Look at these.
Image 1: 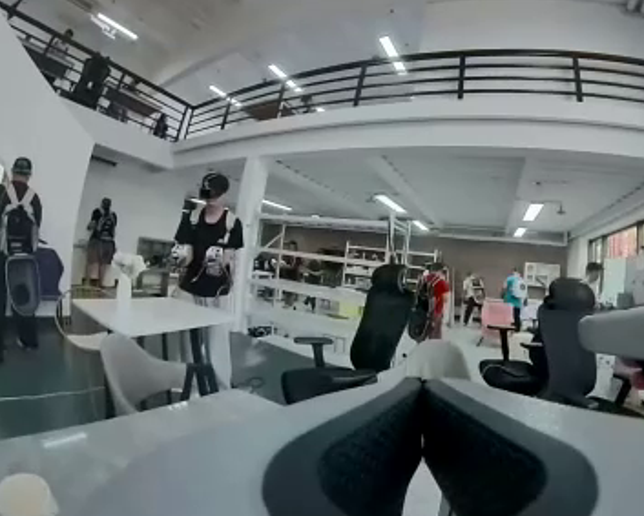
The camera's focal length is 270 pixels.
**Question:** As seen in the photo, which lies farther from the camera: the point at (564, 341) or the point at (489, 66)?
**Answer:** point at (489, 66)

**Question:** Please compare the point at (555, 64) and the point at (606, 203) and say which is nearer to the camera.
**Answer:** point at (555, 64)

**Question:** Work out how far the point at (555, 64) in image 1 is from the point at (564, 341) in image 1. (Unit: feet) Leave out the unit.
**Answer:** 10.0

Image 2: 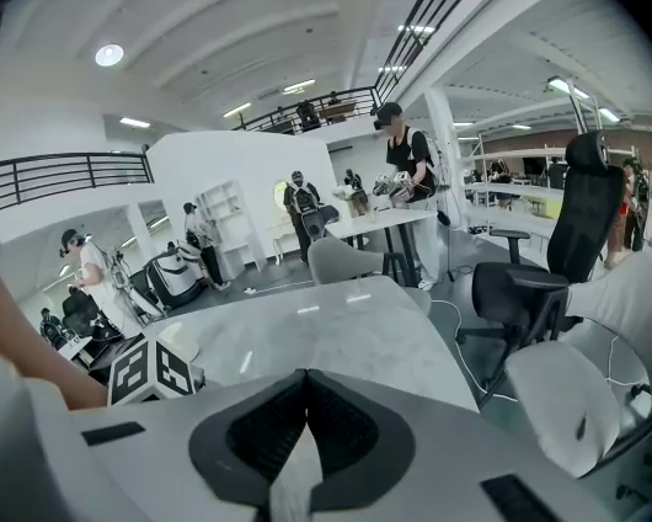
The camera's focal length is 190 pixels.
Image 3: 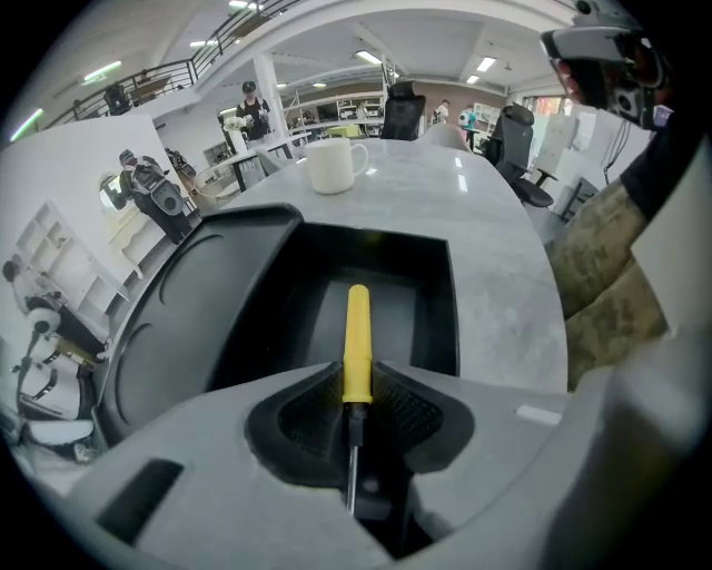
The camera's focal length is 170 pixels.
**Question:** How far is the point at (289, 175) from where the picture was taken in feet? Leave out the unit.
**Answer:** 1.4

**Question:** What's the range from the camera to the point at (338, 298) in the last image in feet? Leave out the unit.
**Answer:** 0.5

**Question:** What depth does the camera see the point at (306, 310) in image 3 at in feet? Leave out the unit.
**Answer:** 0.5

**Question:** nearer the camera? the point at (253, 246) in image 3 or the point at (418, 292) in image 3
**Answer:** point at (253, 246) in image 3

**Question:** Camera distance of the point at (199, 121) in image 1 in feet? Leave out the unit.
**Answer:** 17.5

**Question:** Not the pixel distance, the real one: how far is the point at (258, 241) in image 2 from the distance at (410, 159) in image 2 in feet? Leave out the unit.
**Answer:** 10.6

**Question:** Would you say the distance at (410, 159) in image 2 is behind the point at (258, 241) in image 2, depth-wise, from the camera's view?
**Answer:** No

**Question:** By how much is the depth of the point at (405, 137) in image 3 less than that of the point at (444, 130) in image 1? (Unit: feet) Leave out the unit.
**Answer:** 3.9

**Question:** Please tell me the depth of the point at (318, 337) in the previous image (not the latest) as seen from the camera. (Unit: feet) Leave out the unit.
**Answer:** 1.3

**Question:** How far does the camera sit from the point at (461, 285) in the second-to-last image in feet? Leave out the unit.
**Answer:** 5.2

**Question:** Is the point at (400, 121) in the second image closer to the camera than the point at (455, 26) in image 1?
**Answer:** Yes

